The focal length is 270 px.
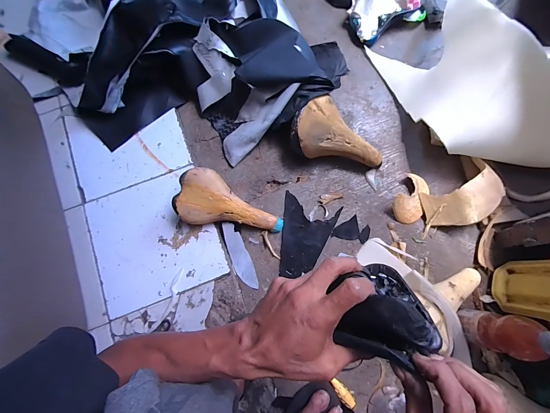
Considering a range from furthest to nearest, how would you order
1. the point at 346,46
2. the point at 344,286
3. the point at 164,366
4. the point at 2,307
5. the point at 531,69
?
1. the point at 346,46
2. the point at 531,69
3. the point at 2,307
4. the point at 164,366
5. the point at 344,286

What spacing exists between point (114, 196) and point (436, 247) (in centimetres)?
80.2

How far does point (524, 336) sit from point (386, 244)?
273 mm

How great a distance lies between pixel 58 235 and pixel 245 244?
1.420 feet

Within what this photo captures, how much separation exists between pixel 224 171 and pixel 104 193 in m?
0.30

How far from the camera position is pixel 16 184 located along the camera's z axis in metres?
0.58

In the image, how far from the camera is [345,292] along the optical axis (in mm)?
252

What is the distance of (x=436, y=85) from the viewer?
654mm

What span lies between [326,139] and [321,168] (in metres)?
0.09

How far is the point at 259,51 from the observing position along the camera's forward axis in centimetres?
67.3

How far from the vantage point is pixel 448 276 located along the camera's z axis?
2.036ft

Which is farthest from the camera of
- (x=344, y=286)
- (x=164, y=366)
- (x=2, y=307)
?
(x=2, y=307)

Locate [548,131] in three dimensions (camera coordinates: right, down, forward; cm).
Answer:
(58.4, -16.0, 58.2)

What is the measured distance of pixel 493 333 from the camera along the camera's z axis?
18.58 inches

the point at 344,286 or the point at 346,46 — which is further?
the point at 346,46

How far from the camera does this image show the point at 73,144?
2.410ft

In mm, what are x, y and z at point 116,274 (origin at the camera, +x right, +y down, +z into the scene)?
(-375, 162, 644)

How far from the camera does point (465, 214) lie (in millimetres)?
600

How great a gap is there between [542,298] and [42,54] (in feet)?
4.34

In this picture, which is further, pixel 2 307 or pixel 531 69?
pixel 531 69

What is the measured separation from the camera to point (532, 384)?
540 millimetres

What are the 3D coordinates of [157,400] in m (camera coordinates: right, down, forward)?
(-0.096, 0.160, 0.224)

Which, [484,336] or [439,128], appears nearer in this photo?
[484,336]
